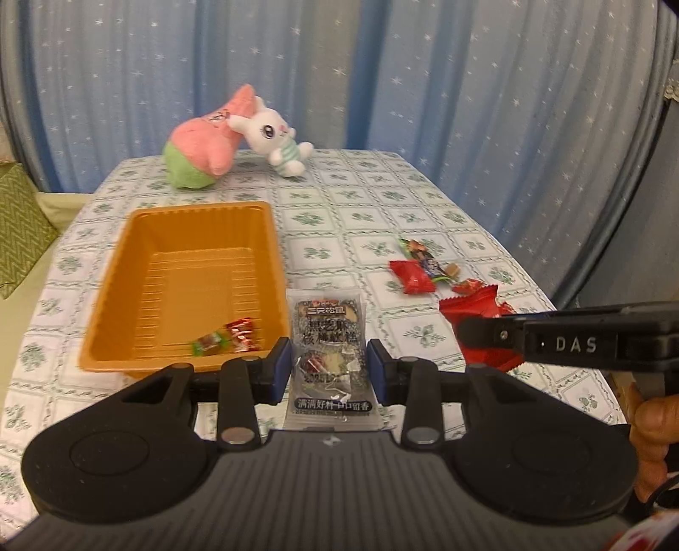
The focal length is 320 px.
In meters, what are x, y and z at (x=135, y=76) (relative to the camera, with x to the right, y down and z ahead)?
(-0.618, -0.607, 0.719)

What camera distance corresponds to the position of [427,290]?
428 millimetres

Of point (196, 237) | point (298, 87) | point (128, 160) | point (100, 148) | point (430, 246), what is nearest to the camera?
point (196, 237)

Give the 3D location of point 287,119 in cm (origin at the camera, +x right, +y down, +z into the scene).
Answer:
(-13.2, -45.0, 87.8)

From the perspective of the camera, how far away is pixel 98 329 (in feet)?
0.82

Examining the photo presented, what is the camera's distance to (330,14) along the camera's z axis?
2.024 feet

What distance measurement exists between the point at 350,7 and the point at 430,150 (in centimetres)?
53.7

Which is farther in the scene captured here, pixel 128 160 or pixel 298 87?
pixel 298 87

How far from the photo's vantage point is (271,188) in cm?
62.5

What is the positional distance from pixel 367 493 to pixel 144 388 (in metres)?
0.07

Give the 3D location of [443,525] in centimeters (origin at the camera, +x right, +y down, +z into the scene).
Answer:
(1.8, 4.1, 3.5)

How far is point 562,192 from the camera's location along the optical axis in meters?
1.00

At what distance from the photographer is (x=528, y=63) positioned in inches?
26.38

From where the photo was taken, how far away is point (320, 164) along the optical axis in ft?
2.46

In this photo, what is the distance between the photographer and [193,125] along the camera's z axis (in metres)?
0.54

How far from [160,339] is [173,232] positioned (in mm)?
174

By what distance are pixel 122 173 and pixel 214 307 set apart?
0.54 m

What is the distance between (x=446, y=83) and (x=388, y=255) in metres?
0.69

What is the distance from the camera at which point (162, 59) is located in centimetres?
70.6

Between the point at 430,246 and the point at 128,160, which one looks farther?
the point at 128,160

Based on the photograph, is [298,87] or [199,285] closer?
[199,285]

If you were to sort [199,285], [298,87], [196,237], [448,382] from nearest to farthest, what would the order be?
[448,382] → [199,285] → [196,237] → [298,87]

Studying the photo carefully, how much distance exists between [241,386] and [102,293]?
0.30 m
